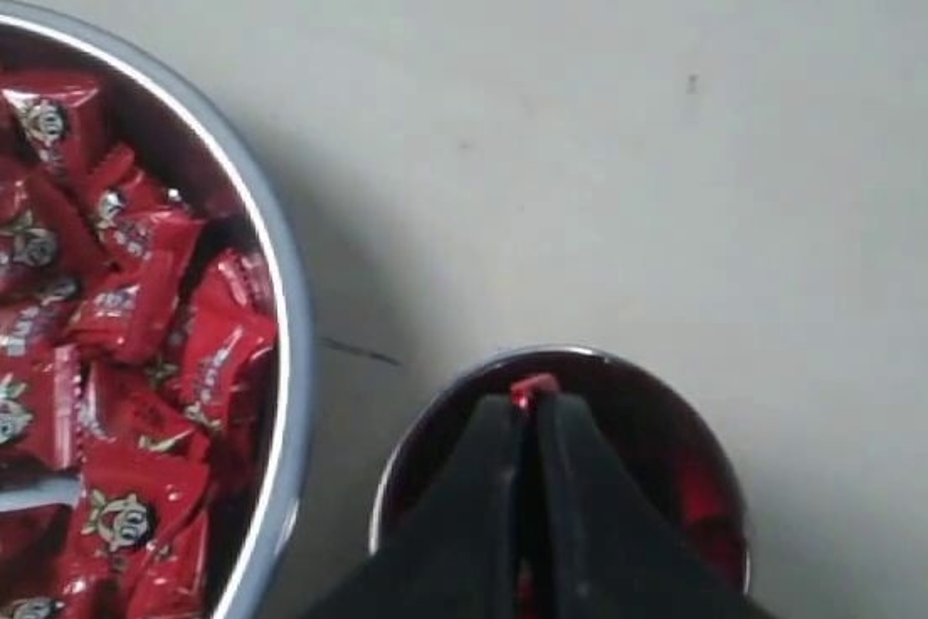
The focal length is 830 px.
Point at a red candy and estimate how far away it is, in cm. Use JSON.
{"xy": [58, 110], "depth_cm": 22.5}
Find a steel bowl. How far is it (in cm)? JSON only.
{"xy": [185, 142], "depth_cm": 22.2}
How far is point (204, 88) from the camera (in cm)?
26.5
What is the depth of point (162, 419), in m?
0.201
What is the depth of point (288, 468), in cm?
18.0
